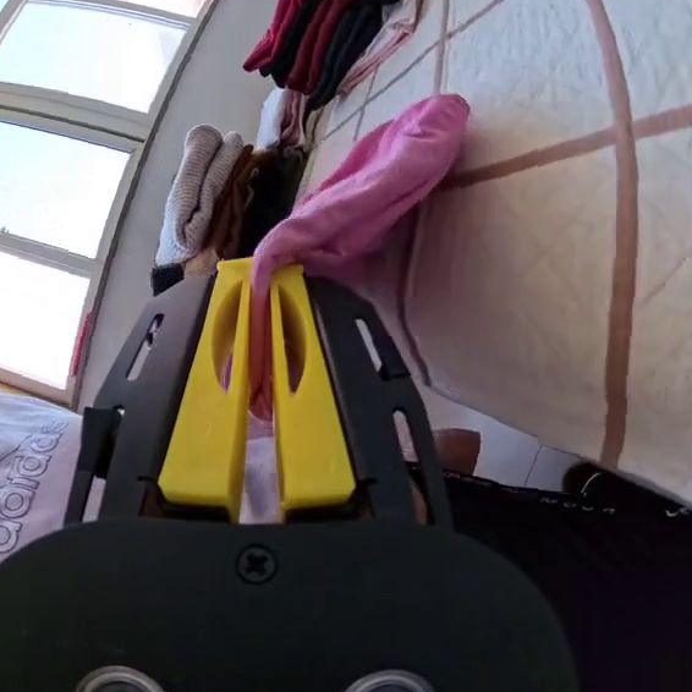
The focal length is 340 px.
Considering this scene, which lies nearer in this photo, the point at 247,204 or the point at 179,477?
the point at 179,477

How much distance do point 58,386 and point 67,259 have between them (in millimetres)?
588

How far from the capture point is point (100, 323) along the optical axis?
47.74 inches

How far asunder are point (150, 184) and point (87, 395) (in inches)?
39.22

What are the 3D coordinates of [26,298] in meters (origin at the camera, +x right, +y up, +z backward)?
(-1.412, 0.178, -1.067)

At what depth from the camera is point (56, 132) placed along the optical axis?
98.4 centimetres

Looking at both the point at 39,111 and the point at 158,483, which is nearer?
the point at 158,483

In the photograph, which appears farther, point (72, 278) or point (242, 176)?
point (72, 278)

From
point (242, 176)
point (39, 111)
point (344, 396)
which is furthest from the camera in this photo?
point (39, 111)

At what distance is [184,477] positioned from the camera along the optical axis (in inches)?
2.35

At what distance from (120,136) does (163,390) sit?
1.711 meters

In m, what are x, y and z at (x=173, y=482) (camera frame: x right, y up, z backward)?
(-0.032, -0.028, -0.058)

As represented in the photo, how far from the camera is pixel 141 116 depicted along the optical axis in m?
1.133

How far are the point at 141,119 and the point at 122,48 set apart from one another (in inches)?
18.79

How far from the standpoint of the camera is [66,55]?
88.9 cm

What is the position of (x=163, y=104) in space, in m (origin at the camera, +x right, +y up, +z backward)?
(-0.762, 1.071, -1.114)

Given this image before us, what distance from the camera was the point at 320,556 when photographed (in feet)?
0.164

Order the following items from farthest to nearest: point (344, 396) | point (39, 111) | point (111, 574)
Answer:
1. point (39, 111)
2. point (344, 396)
3. point (111, 574)

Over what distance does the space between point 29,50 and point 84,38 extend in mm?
322

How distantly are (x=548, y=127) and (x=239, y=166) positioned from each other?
2.064 feet

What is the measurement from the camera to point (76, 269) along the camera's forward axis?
114.9 cm

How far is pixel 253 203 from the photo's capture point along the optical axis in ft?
2.136

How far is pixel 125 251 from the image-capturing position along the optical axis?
4.019 feet
